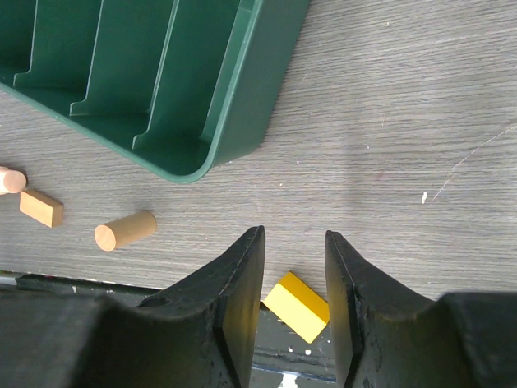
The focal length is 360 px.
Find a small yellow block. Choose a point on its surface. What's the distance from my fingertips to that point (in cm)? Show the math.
Where the fingertips would meet: pixel (292, 238), depth ~ 14.9 cm
Small yellow block: pixel (297, 305), depth ~ 28.3 cm
Forward = object depth - fingertip depth = 28.3 - 14.9 = 13.4 cm
Right of the fingertips ~ 0.2 cm
Down from the fingertips ~ 6.8 cm
Straight-line distance = sqrt(forward**2 + right**2 + down**2) = sqrt(13.4**2 + 0.2**2 + 6.8**2) = 15.0 cm
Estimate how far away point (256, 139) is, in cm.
27.3
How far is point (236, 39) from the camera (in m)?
0.280
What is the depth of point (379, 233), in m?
0.272
